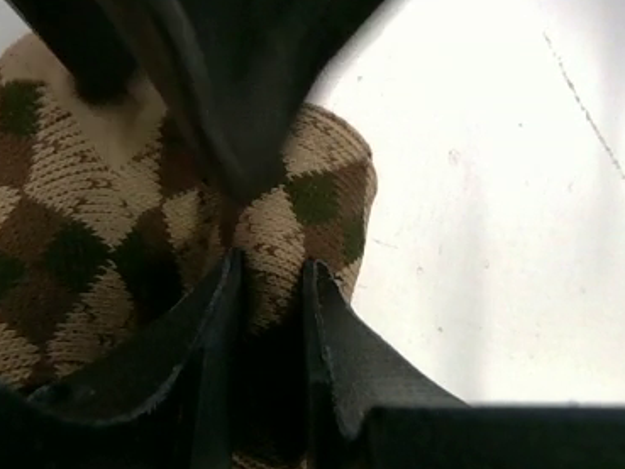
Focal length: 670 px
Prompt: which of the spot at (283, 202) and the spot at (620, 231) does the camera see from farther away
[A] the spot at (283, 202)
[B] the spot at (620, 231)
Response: B

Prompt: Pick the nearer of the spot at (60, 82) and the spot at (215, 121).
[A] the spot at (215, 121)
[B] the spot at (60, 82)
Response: A

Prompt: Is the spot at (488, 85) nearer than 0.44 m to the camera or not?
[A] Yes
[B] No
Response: A

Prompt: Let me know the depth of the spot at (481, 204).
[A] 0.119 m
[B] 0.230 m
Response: B

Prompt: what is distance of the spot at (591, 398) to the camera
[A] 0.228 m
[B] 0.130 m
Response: A

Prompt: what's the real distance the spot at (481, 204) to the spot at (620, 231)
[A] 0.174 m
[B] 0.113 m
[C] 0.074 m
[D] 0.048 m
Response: C

